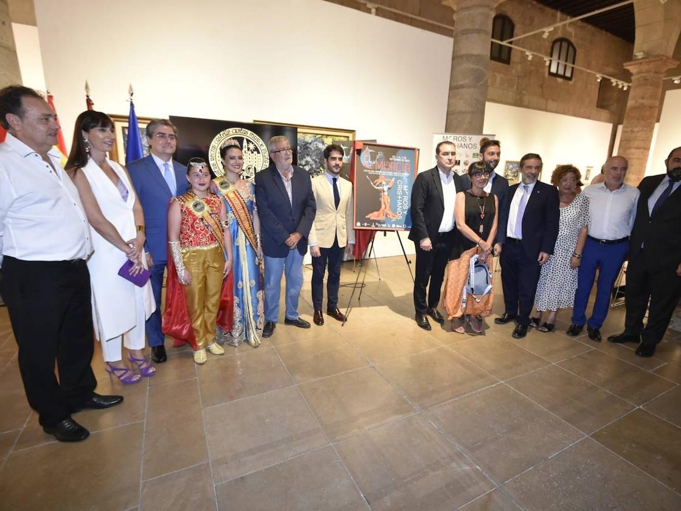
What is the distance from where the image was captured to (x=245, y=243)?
10.2ft

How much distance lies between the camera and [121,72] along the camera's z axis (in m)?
4.37

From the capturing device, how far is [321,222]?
3.53m

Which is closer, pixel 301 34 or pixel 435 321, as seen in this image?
pixel 435 321

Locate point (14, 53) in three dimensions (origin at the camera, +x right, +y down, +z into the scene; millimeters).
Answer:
(-3762, -2330, 4013)

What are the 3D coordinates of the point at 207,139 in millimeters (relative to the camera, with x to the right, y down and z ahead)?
(-1855, -1627, 4813)

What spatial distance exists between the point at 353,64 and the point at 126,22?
322 cm

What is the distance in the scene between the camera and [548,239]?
3.32 meters

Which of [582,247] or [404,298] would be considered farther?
[404,298]

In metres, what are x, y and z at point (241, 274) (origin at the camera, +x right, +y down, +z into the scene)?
(-0.90, 0.17, 3.13)

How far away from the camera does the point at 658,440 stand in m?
2.15

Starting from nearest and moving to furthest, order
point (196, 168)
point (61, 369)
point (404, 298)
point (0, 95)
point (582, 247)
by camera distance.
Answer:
point (0, 95) → point (61, 369) → point (196, 168) → point (582, 247) → point (404, 298)

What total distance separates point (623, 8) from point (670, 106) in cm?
453

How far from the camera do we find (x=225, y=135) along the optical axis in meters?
4.90

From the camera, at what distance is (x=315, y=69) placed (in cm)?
542

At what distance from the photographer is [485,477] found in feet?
6.08

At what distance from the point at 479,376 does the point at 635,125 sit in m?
10.2

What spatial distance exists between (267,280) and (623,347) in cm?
364

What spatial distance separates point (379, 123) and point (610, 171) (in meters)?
3.78

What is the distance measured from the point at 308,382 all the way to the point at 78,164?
7.11 feet

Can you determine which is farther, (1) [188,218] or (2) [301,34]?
(2) [301,34]

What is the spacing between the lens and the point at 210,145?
4.83m

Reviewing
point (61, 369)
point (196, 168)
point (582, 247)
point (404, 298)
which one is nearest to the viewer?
point (61, 369)
